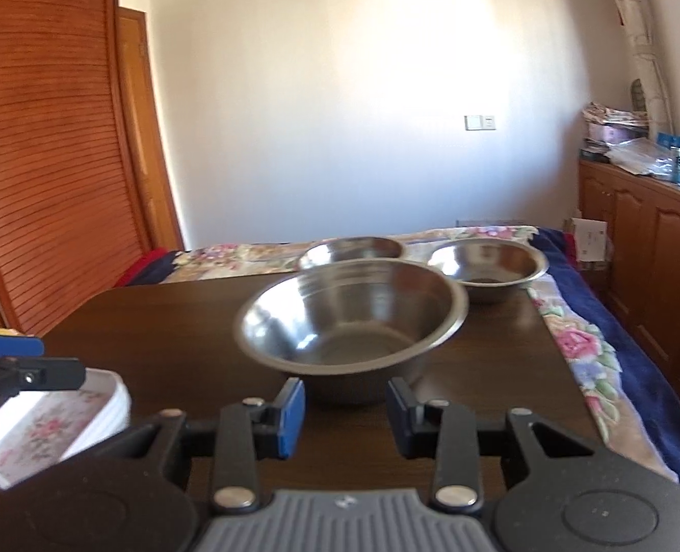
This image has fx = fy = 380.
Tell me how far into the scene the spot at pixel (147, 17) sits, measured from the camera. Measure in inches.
70.5
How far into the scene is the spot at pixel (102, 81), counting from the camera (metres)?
1.019
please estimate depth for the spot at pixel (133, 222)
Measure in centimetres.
124.7
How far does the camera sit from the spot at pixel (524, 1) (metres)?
1.437
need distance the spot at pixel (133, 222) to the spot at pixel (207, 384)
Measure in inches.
47.6
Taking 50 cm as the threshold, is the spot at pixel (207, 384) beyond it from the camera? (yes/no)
No.
